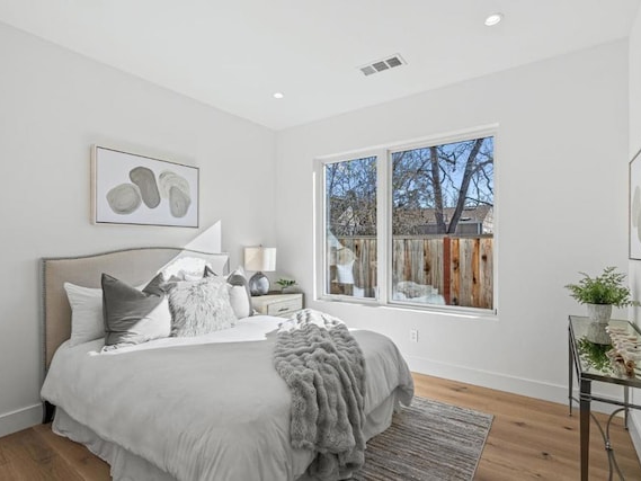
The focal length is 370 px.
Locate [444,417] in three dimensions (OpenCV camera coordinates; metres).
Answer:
(0.89, 1.27, 2.61)

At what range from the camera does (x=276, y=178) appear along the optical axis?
4606 millimetres

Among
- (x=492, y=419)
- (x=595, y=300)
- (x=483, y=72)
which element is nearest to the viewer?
(x=595, y=300)

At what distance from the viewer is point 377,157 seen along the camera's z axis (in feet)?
12.9

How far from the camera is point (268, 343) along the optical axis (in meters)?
2.41

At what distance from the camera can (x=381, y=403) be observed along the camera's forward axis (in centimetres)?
235

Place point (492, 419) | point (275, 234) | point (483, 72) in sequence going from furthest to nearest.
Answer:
1. point (275, 234)
2. point (483, 72)
3. point (492, 419)

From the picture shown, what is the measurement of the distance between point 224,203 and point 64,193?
146 centimetres

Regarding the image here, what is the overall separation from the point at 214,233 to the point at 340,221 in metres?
1.41

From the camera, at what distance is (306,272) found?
4346 millimetres

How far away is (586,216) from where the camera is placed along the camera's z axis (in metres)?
2.70

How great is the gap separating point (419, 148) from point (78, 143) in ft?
9.74

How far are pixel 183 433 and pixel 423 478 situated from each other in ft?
4.18

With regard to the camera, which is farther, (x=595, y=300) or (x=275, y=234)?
(x=275, y=234)

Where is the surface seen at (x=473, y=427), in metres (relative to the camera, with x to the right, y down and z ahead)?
(1.04, 1.26, 2.46)

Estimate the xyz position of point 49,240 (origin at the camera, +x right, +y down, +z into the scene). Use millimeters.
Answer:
(-1928, 0, 2667)

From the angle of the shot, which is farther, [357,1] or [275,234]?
[275,234]

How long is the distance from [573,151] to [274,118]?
2933 millimetres

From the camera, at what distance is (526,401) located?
284 cm

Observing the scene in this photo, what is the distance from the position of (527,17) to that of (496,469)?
275cm

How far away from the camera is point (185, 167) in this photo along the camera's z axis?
350 centimetres

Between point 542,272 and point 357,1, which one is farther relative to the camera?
point 542,272

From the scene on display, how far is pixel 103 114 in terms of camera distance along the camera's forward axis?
2.96 m
